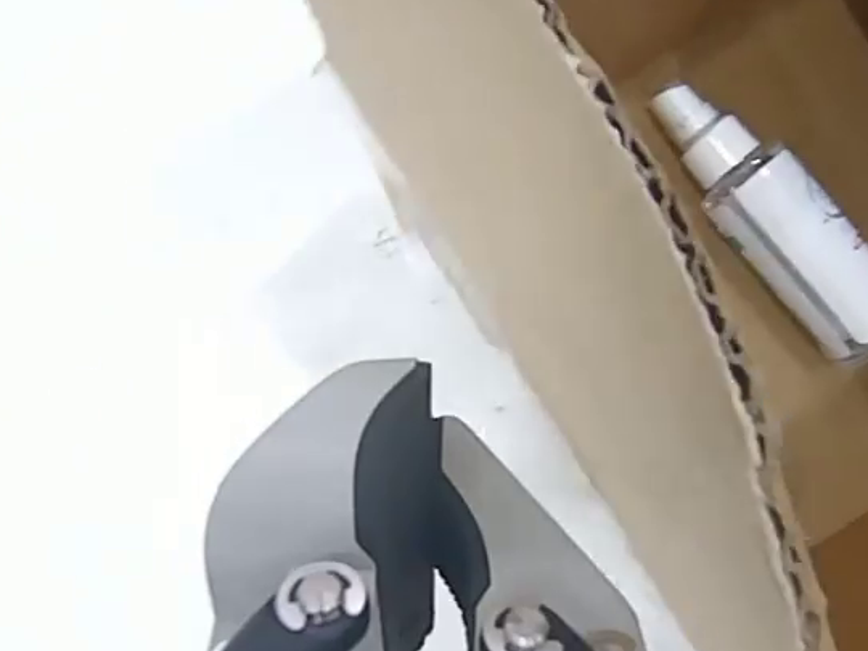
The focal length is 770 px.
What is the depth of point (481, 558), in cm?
10.5
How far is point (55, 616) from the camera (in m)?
0.362
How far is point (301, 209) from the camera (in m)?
0.353
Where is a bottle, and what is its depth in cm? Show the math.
Pixel: (764, 206)
Edges: (738, 250), (816, 182)
Size in the image = √((816 - 738)² + (250 - 182)²) = 103 px
True size ≈ 3.9 cm
Depth = focal length × true size / size in the image = 770 × 3.9 / 103 = 29.2 cm
